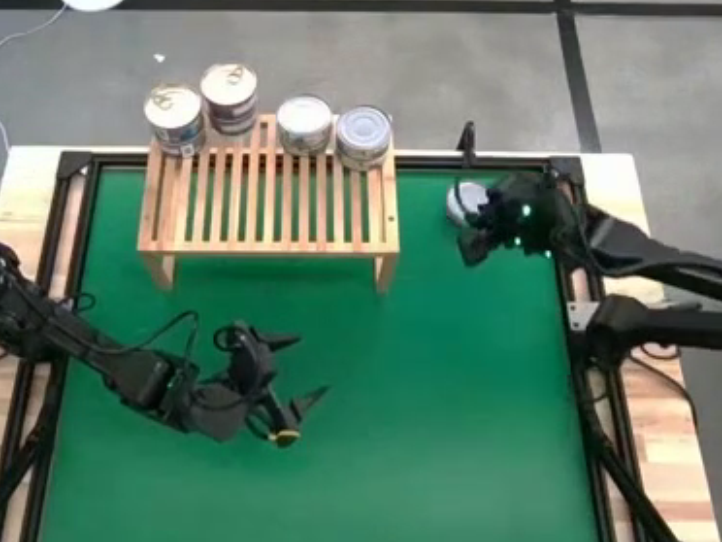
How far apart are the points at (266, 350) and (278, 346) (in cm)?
10.4
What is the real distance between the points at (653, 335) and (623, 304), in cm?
6.0
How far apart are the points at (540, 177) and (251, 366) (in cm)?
45.9
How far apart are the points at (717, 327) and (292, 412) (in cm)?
55.5
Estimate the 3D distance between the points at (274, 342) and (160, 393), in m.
0.183
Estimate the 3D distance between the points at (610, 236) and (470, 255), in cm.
20.0
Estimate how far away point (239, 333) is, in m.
0.853
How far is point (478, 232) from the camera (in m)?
0.928
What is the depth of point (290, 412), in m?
0.800
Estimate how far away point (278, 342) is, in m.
0.884
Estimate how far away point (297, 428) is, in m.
0.790
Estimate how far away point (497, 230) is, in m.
0.949
